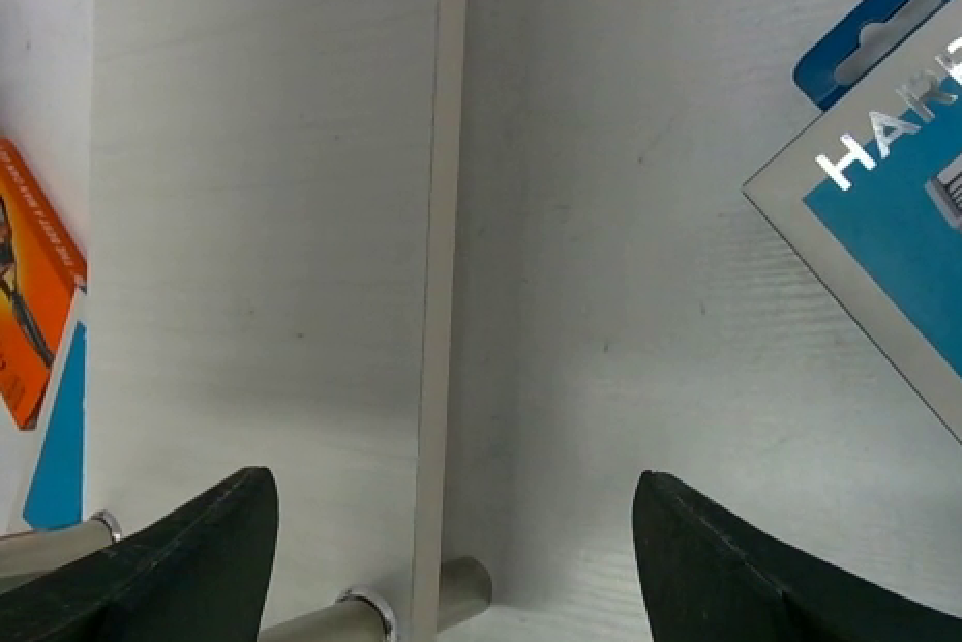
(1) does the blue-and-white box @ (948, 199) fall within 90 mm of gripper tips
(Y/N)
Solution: N
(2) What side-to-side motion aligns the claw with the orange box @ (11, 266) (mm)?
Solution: 271 mm left
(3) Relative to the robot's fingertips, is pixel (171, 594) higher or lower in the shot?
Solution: lower
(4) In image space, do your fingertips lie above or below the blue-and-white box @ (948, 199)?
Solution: below
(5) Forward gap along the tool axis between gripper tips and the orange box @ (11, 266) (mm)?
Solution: 290 mm
